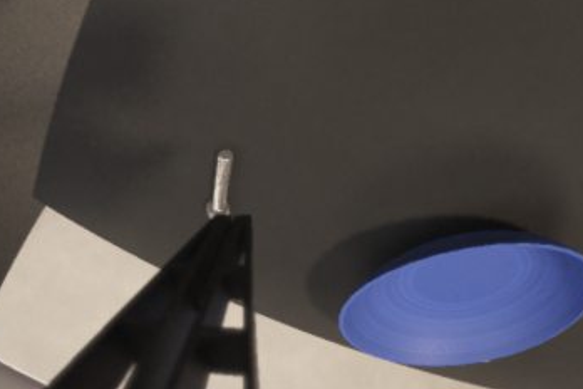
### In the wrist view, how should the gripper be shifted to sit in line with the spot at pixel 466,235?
right: 10.3 cm, down: 5.9 cm

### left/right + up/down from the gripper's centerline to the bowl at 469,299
right: 14.0 cm, down: 15.4 cm

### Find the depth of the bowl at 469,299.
about 30.6 cm

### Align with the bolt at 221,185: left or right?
left

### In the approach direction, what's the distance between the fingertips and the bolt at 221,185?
about 10.7 cm

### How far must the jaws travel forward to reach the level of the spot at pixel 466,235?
about 9.1 cm

